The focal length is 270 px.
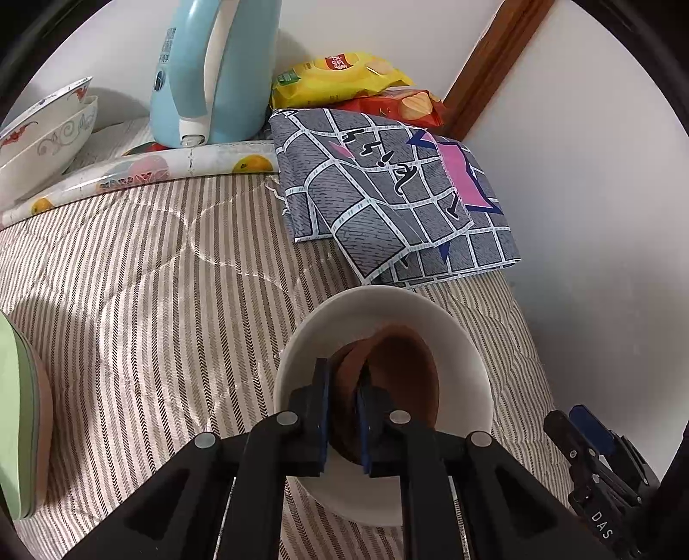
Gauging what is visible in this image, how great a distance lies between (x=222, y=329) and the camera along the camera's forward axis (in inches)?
6.21

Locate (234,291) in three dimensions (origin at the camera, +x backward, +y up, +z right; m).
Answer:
(-0.173, 0.005, -0.073)

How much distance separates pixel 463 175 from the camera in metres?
0.260

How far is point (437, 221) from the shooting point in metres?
0.238

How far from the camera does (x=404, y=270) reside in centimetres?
21.8

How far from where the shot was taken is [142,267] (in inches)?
6.11

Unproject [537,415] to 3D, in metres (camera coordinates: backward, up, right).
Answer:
(-0.210, -0.127, 0.217)

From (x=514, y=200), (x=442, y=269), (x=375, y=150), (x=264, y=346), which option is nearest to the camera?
(x=264, y=346)

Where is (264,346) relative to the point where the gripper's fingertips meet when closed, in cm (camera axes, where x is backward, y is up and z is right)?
(-3.2, 0.4, -4.8)

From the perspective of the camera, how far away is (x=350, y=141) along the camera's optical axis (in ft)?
0.688

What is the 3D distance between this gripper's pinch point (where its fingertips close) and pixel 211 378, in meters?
0.079

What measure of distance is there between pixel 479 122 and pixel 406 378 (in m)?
0.516

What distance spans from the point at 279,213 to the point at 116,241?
0.147 m

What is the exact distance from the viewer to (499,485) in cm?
4.4

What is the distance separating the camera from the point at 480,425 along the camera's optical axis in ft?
0.403

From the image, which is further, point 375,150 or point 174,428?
point 375,150

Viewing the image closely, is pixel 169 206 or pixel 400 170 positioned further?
pixel 400 170

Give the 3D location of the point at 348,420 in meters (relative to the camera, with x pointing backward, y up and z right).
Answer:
(-0.092, -0.046, 0.003)

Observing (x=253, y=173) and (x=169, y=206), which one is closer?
(x=169, y=206)

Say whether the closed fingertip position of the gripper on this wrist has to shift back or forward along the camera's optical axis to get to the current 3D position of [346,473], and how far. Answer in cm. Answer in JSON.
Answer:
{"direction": "back", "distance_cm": 2.4}

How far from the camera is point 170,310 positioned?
0.495ft

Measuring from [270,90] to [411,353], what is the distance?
308mm

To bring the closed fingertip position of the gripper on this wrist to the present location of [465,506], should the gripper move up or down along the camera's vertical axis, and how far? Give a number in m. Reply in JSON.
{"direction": "down", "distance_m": 0.020}

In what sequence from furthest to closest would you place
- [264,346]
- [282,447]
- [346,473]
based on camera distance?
[264,346]
[346,473]
[282,447]

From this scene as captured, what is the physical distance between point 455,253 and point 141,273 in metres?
0.288

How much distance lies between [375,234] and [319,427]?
0.124 meters
